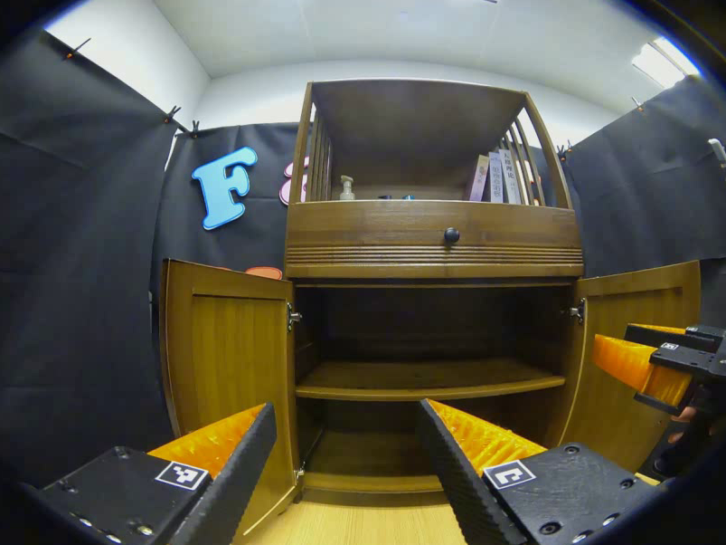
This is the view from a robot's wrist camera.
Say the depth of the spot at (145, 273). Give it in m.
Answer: 0.778 meters.
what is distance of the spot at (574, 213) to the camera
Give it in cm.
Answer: 46.0 centimeters.
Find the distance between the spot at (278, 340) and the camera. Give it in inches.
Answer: 16.3 inches.
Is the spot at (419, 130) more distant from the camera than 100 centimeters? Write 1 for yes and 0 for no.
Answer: 0
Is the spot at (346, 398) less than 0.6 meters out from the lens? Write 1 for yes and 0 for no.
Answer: 1
